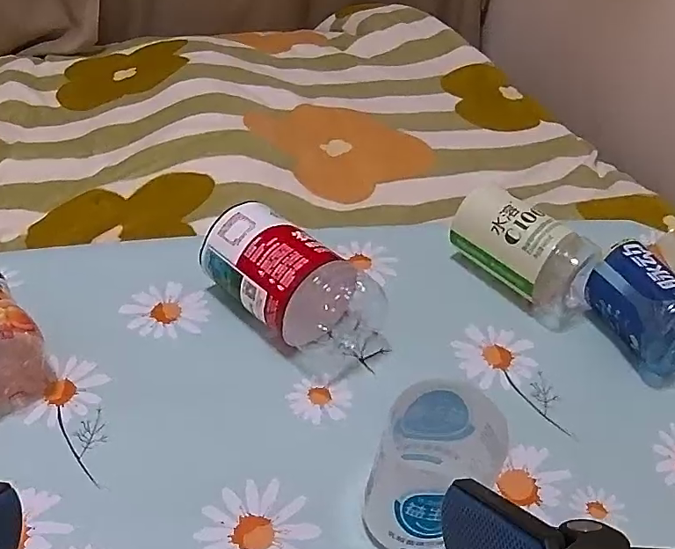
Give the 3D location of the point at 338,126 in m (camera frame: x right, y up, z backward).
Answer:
(0.006, 0.241, -1.053)

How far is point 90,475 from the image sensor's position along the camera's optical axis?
326mm

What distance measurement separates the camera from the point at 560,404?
0.402m

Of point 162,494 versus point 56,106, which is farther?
point 56,106

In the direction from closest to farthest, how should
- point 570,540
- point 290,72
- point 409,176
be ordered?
point 570,540 < point 409,176 < point 290,72

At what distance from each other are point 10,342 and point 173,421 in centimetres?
10.5

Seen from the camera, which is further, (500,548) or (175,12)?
(175,12)

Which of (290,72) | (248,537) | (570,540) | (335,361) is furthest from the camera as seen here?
(290,72)

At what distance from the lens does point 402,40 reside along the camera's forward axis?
135.2 centimetres

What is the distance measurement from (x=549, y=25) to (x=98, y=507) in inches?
53.22

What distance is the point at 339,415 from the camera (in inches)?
14.84

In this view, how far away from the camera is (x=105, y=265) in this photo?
18.42 inches

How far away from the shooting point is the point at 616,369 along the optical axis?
433 millimetres

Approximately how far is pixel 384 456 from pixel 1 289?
25.4 centimetres

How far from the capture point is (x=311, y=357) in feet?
1.349

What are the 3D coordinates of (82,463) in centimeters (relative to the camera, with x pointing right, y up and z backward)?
(-13.9, -10.3, -33.0)

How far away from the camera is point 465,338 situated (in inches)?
17.30

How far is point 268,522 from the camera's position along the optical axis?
0.318 m

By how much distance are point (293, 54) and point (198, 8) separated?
0.327 metres

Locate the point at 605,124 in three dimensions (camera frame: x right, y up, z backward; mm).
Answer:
(543, 305, -1219)

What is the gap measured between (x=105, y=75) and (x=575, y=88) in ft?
3.119

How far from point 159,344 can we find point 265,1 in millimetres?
1308

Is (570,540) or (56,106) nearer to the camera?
(570,540)
